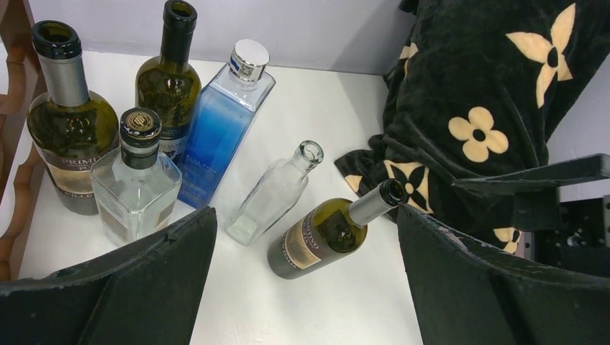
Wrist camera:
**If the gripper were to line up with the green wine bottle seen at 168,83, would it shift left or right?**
Left

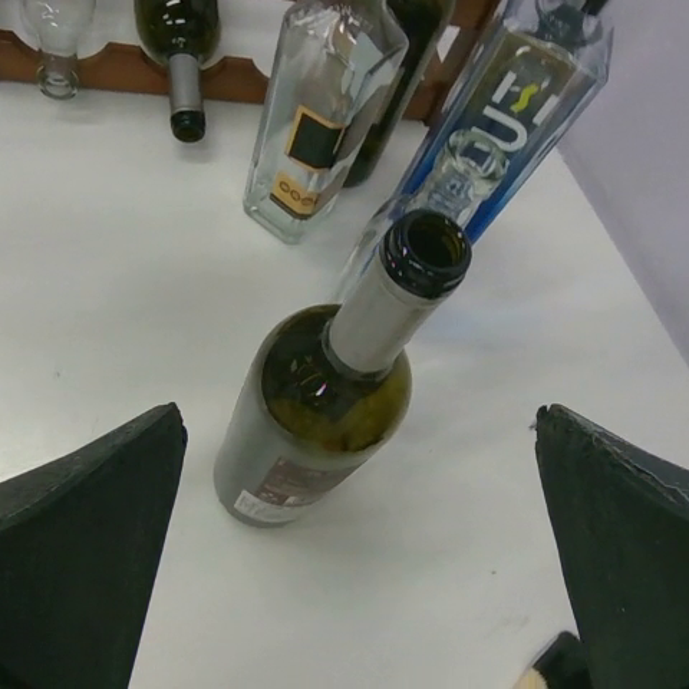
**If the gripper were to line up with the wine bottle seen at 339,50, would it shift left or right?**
Left

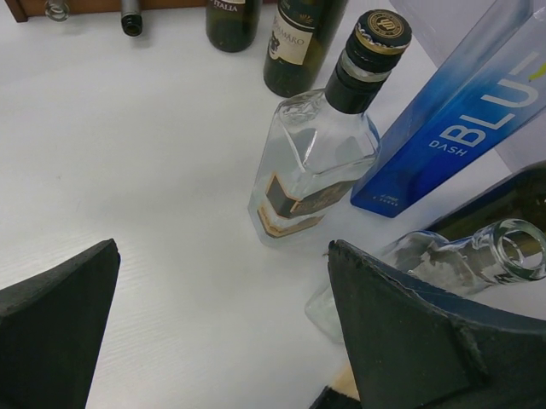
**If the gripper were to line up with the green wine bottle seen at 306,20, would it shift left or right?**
Right

